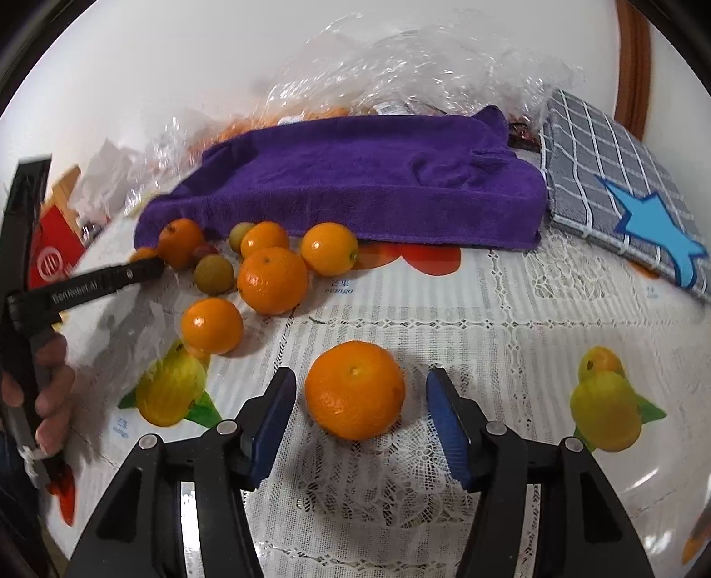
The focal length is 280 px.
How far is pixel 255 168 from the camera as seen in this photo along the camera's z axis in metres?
0.315

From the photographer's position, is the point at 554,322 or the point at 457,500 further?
the point at 554,322

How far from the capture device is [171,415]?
118 mm

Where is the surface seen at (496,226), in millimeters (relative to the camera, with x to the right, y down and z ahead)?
(90, -41, 160)

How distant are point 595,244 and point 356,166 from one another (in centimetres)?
24.0

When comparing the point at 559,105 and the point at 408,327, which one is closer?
the point at 408,327

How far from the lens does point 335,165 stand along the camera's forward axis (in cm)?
28.1

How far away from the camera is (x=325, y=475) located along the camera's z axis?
9.7 cm

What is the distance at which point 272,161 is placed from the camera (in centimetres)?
32.1

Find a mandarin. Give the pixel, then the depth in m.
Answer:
(355,389), 0.097 m

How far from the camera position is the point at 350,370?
0.333ft

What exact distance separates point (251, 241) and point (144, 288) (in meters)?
0.125

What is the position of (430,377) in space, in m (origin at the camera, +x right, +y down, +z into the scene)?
(0.031, 0.037, 0.110)

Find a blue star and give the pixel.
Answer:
[655, 221]

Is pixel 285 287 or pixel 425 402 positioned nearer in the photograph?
pixel 425 402

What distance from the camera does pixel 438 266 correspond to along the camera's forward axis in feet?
0.551

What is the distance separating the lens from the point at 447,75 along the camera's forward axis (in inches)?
11.98

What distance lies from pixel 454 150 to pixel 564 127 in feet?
0.510

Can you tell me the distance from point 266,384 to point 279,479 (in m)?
0.049
